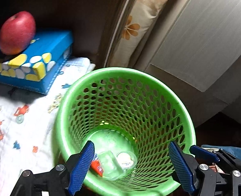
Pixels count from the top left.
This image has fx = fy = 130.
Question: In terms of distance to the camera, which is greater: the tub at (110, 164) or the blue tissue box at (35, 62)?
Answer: The tub.

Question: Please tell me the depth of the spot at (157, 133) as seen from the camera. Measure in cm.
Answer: About 33.5 centimeters.

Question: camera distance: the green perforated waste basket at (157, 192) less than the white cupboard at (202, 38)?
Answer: Yes.

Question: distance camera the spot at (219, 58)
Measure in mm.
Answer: About 434 millimeters.

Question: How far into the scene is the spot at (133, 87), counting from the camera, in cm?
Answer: About 31.8 centimeters.

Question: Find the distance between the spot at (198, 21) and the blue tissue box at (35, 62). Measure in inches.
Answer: About 21.5 inches.

